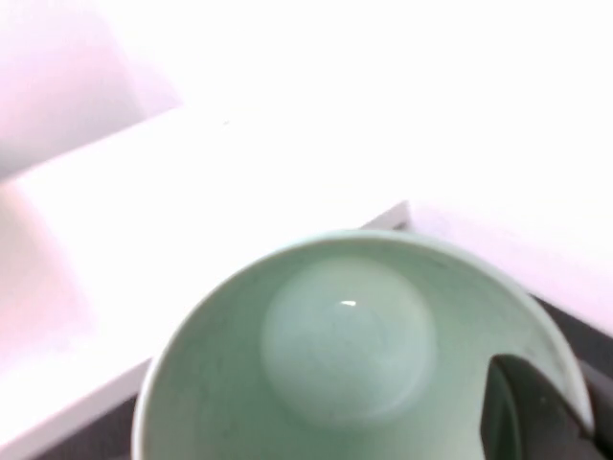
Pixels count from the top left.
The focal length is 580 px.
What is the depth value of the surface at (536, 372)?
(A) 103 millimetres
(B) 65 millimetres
(A)
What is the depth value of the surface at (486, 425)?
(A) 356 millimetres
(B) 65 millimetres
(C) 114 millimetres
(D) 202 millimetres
(C)
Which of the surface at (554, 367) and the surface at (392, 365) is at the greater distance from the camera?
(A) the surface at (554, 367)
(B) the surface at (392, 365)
(B)
